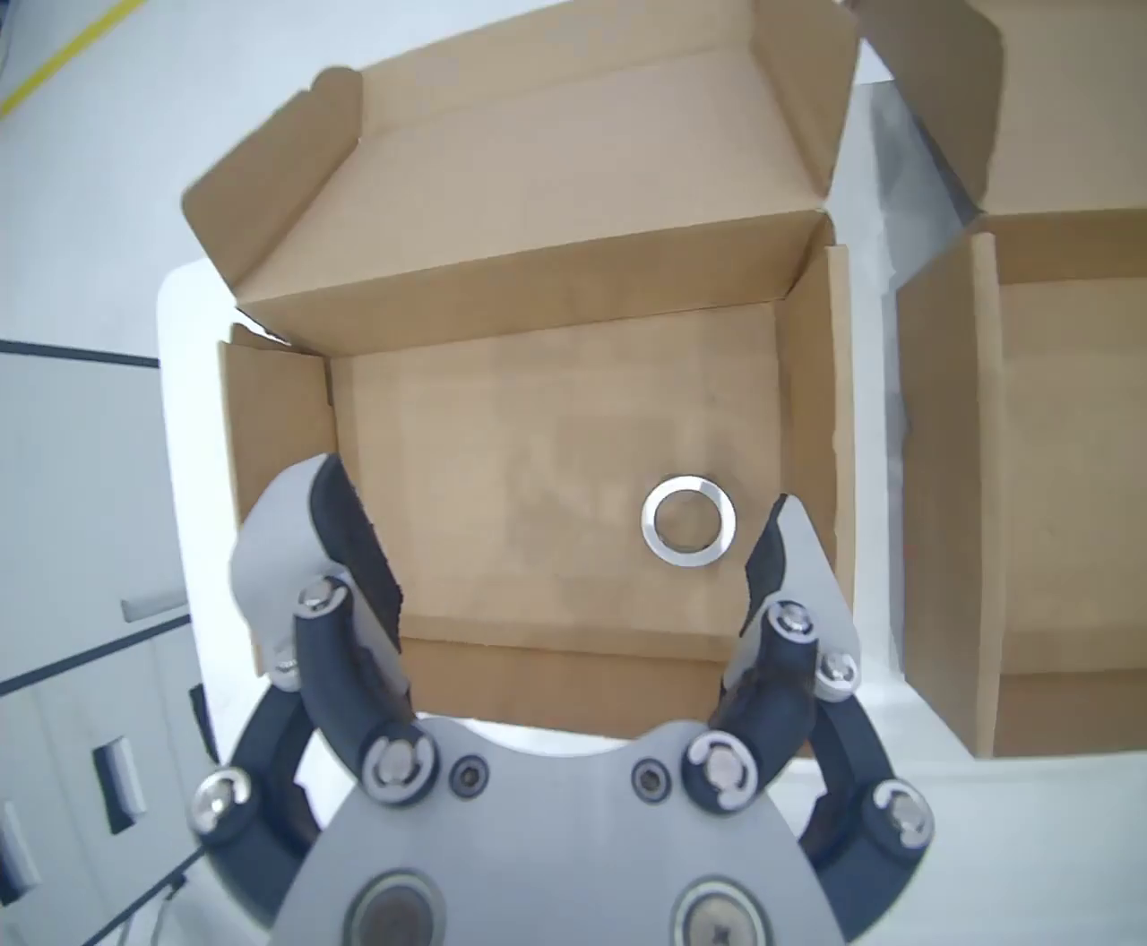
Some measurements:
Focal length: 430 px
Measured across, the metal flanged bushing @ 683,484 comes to 4.9 cm.
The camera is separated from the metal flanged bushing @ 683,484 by 23.2 cm.
